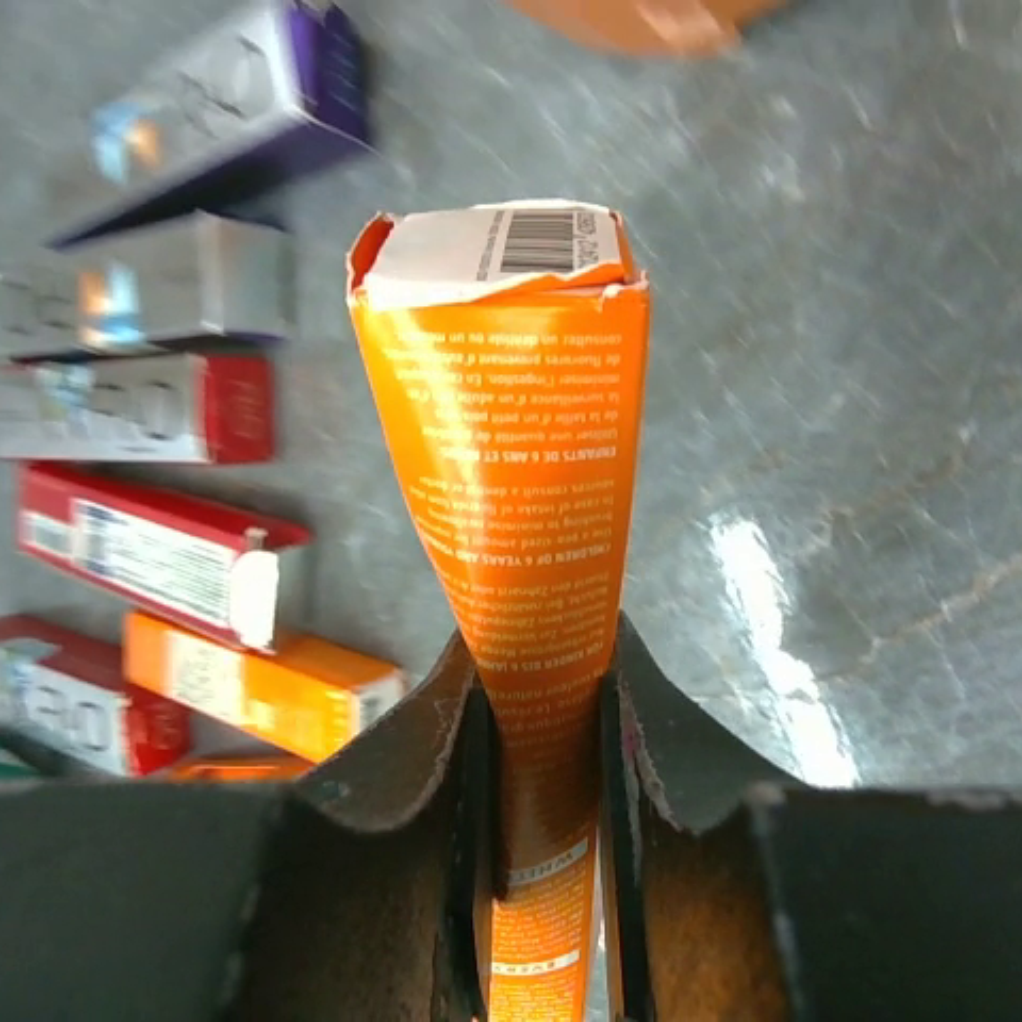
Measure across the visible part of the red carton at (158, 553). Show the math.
Physical size ≈ 5.6 cm
Edge pixels: (145, 607), (174, 494)
Apparent size = √((174 - 145)² + (607 - 494)²) = 117 px
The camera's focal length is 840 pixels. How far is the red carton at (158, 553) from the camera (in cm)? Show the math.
Depth = focal length × physical size / apparent size = 840 × 5.6 / 117 = 40.2 cm
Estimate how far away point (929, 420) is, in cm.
24.5
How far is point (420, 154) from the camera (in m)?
0.330
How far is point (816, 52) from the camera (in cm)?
25.0
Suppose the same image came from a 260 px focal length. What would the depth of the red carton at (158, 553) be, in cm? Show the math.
Depth = focal length × physical size / apparent size = 260 × 5.6 / 117 = 12.4 cm
